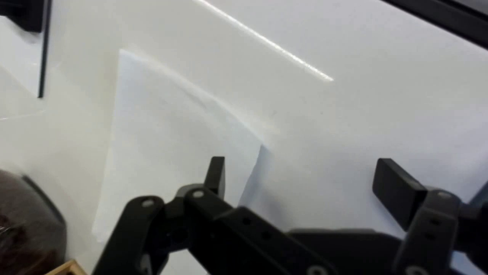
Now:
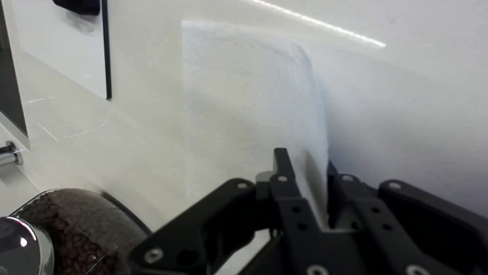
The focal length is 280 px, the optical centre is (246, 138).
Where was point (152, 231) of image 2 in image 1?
[62, 213]
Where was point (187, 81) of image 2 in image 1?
[100, 99]
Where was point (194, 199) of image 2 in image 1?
[96, 189]
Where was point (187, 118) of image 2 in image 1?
[98, 126]
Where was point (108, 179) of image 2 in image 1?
[30, 164]
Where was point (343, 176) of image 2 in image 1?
on the gripper
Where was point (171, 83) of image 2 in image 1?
[89, 98]
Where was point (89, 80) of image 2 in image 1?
[25, 79]
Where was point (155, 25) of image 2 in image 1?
[82, 53]
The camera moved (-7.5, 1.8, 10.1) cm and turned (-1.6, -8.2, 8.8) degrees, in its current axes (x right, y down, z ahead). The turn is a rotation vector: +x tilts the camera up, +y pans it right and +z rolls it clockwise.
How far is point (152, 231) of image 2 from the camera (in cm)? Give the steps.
Same point in image 1: (62, 213)
Lens distortion: small
Without the rotation = (62, 213) rotated by (1.6, 8.2, -8.8) degrees = (127, 222)
Parallax in x = 127 − 152 = -25 px
Pixels from centre = 127 − 246 = -119 px
Depth = (focal length × move right − pixels from centre × move ahead) / parallax = (280 × (-7.5) − (-119) × 10.1) / (-25) = (-2100 − (-1201.9)) / (-25) = -898.1 / (-25) = 35.9 cm
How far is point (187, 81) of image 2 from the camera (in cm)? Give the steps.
Same point in image 1: (100, 99)
Lens distortion: small
Without the rotation = (100, 99) rotated by (1.6, 8.2, -8.8) degrees = (143, 112)
Parallax in x = 143 − 187 = -44 px
Pixels from centre = 143 − 246 = -103 px
Depth = (focal length × move right − pixels from centre × move ahead) / parallax = (280 × (-7.5) − (-103) × 10.1) / (-44) = (-2100 − (-1040.3)) / (-44) = -1059.7 / (-44) = 24.1 cm
